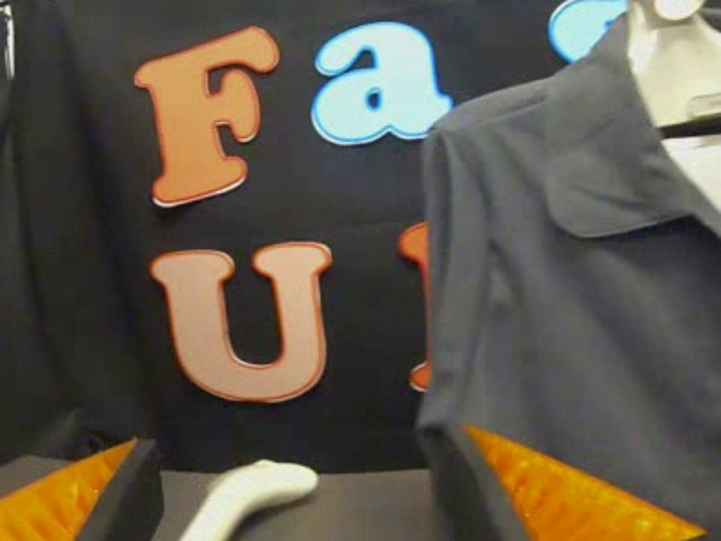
The depth of the spot at 224,179 is 101.5 centimeters.
From where the picture was taken, the spot at 144,110 is about 103.0 centimeters away.
The spot at 314,425 appears at a camera distance of 104.8 centimeters.
